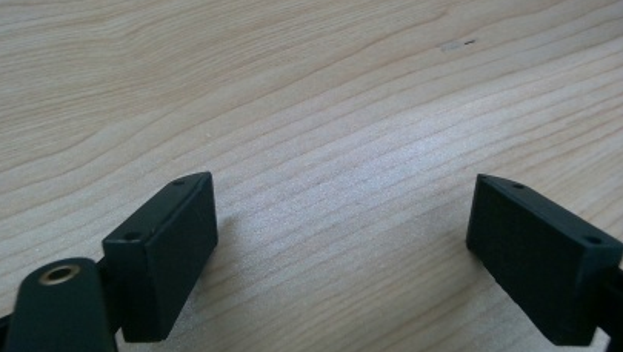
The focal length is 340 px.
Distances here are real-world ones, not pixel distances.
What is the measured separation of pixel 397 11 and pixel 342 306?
132 mm

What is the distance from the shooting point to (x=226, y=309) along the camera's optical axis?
0.094 meters

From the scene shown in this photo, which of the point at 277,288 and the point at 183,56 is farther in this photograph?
the point at 183,56

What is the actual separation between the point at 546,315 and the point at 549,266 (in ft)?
0.034

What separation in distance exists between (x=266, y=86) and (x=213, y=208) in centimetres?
6.3

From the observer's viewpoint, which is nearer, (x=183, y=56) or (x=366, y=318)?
(x=366, y=318)

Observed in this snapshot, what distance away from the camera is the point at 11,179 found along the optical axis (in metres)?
0.112

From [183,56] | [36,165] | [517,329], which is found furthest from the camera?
[183,56]

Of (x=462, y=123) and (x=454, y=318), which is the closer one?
(x=454, y=318)

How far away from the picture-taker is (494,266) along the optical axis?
0.268ft

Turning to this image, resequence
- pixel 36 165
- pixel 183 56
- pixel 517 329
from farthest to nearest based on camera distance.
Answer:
1. pixel 183 56
2. pixel 36 165
3. pixel 517 329

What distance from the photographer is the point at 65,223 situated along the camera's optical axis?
0.105m

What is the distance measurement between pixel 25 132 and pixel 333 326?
0.128 metres

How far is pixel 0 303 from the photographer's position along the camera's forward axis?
0.310ft

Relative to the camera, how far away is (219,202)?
110 millimetres

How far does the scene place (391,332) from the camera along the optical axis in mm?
91

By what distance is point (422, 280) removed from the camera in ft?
0.321

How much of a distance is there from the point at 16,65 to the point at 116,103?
50mm

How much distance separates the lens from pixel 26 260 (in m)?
0.100

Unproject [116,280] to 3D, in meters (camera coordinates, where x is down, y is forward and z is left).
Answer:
(0.019, 0.061, 0.036)

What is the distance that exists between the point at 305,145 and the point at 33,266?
9.2 cm

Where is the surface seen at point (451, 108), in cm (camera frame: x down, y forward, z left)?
(-2.6, 12.8, -5.4)

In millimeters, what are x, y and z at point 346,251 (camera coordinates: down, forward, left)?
(23, 102, -11)
